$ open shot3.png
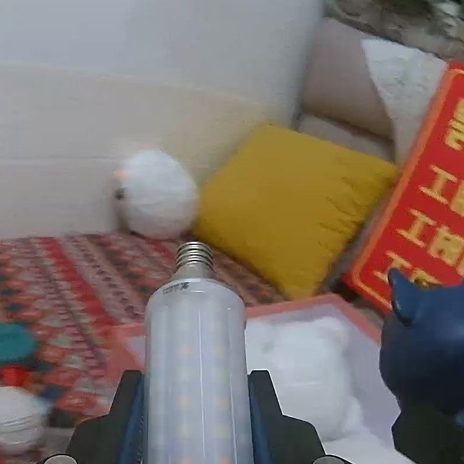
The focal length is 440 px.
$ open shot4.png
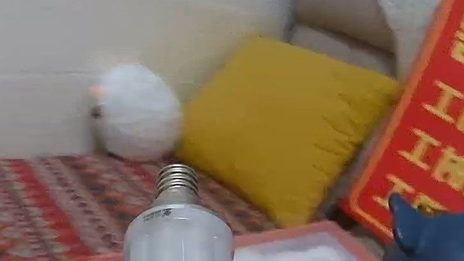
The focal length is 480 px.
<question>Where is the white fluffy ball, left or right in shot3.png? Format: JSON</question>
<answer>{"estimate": "left"}</answer>
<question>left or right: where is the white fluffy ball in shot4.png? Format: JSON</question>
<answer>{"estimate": "left"}</answer>
